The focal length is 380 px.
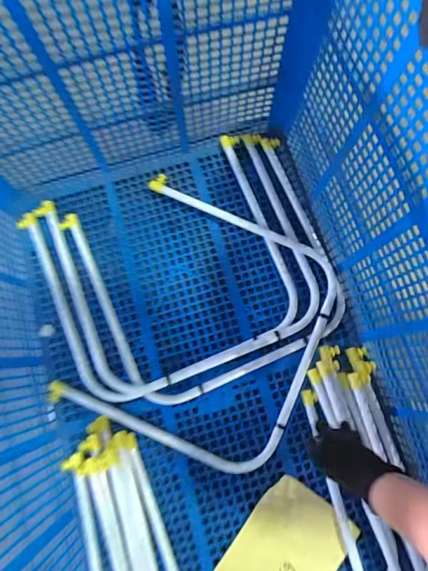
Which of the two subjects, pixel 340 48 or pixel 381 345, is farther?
pixel 381 345

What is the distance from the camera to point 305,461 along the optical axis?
0.692 metres

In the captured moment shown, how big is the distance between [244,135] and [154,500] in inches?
29.54

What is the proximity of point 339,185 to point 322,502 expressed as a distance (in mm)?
564

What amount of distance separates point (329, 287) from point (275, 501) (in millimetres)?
405

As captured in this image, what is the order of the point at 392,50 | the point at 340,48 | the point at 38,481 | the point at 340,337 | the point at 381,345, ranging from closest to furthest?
the point at 392,50 → the point at 340,48 → the point at 38,481 → the point at 381,345 → the point at 340,337

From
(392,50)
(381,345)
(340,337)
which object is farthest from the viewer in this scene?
(340,337)

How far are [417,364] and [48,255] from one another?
2.288 ft

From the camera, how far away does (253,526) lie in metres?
0.666

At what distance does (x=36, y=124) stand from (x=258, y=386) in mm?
602

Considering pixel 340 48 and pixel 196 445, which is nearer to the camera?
pixel 340 48

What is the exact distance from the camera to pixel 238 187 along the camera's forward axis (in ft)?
2.667

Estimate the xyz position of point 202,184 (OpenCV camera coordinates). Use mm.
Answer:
(-26, -218, 815)

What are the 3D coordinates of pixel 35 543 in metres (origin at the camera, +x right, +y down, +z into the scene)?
(-0.267, 0.384, 0.560)

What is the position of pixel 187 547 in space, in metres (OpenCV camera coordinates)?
(-0.047, 0.465, 0.667)

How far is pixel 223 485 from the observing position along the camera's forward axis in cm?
68.0

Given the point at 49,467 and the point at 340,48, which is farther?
the point at 49,467

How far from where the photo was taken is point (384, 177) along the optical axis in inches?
21.06

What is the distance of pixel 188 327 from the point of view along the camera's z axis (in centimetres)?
74.8

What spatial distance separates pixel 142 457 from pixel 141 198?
0.515 meters

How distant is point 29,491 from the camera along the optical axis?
0.573 m

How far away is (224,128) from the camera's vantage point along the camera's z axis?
79.0cm

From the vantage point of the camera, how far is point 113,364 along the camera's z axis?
72.6 centimetres
